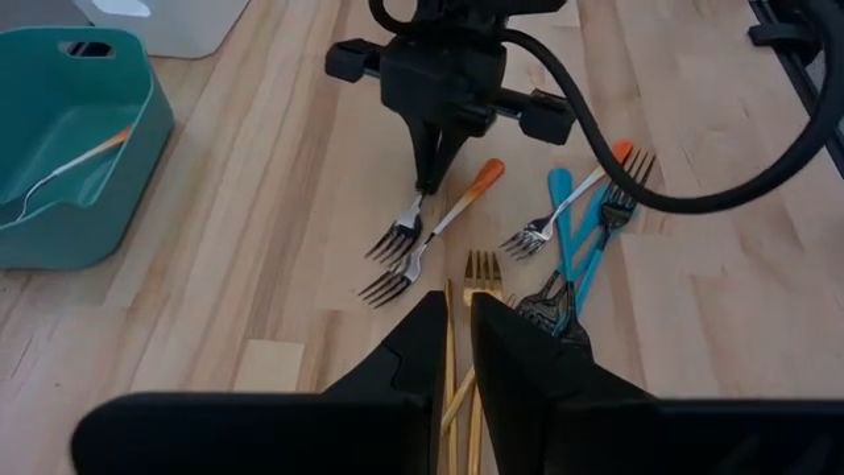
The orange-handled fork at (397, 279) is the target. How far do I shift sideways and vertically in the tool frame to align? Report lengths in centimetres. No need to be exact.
3 centimeters to the left and 8 centimeters down
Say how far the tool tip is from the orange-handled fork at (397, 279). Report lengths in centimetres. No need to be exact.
21 centimeters
